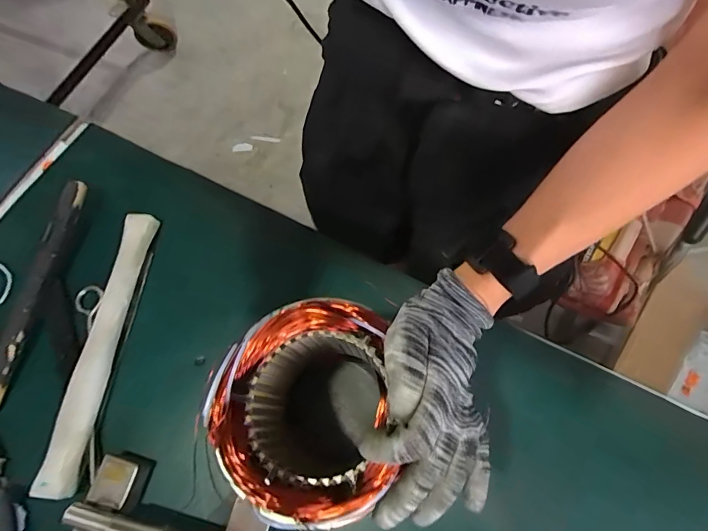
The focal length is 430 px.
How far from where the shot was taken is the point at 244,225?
58.8cm

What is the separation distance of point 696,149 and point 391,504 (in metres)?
0.28

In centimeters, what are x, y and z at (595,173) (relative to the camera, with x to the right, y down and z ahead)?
(16.3, -6.2, 27.5)

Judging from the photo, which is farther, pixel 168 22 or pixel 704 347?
pixel 168 22

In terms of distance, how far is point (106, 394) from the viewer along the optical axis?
461 millimetres

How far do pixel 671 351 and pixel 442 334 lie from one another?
0.82 m

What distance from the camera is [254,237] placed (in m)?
0.58

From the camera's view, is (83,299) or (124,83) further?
(124,83)

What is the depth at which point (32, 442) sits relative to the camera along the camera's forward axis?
0.47m

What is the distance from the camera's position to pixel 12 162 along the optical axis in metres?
0.80

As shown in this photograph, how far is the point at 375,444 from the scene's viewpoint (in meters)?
0.26

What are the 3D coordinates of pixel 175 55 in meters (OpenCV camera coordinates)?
(-0.633, -0.756, 1.598)

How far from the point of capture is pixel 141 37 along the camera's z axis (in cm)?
150.8

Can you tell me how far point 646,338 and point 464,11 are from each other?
817 millimetres

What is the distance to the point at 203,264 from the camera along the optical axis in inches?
21.69

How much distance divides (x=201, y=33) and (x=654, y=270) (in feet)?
5.54

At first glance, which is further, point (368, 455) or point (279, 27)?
point (279, 27)

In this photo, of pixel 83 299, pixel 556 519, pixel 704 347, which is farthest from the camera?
pixel 704 347

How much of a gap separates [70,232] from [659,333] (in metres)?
1.00

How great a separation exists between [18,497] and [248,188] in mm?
1070

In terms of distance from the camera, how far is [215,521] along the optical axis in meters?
0.43

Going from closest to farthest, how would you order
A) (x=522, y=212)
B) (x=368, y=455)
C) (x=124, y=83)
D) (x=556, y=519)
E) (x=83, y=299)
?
(x=368, y=455) < (x=522, y=212) < (x=556, y=519) < (x=83, y=299) < (x=124, y=83)

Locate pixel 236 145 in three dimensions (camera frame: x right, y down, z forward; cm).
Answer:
(-38.0, -39.4, 144.4)
